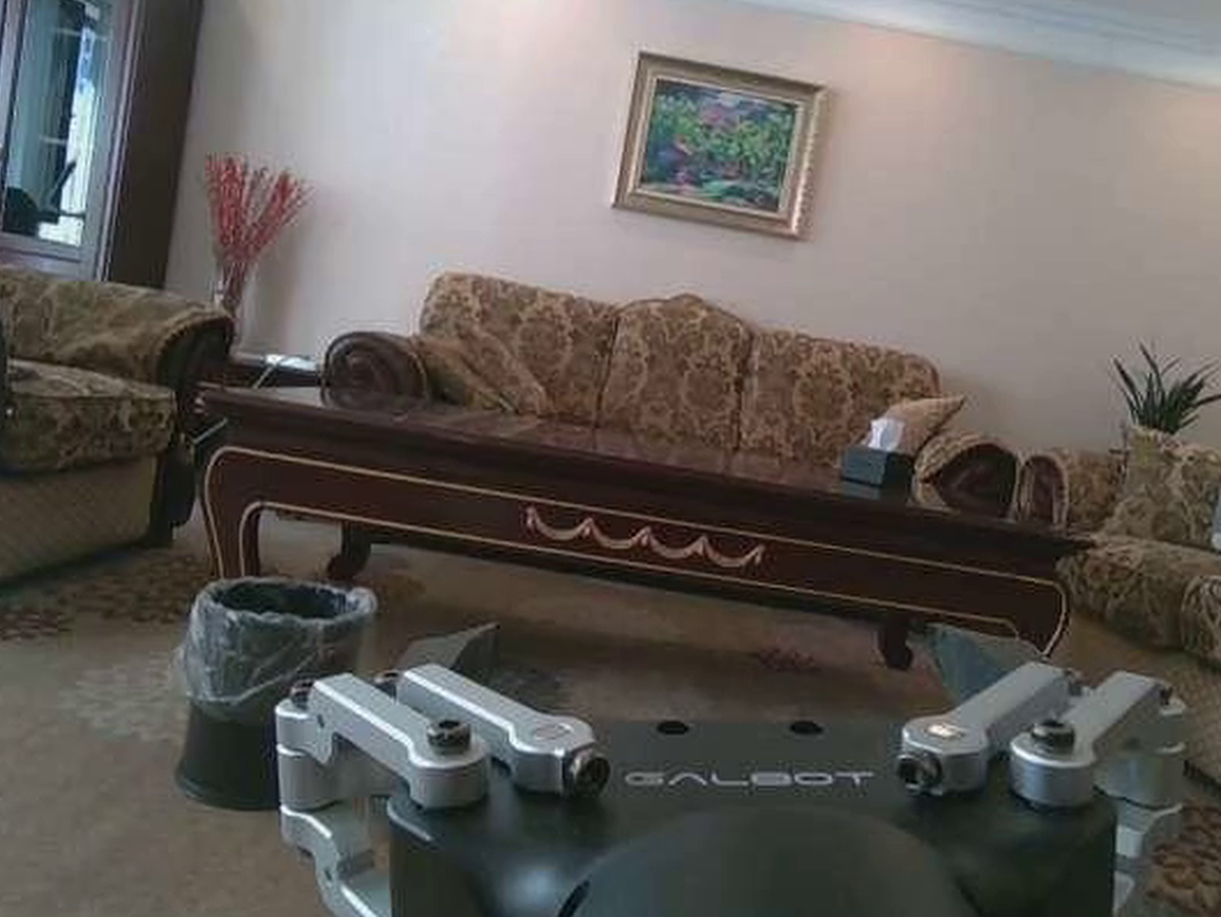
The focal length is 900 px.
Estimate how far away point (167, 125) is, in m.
3.468
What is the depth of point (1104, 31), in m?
3.707
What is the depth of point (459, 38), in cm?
362.9
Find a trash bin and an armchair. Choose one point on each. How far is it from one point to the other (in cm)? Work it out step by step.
Trash bin: at (261, 634), depth: about 116.4 cm
Armchair: at (72, 376), depth: about 191.4 cm
Difference in the image plane: about 84.3 cm
Depth difference = 191.4 - 116.4 = 75.0 cm
Straight-line distance = sqrt(difference in the image plane^2 + depth difference^2) = sqrt(84.3^2 + 75.0^2) = 112.8 cm
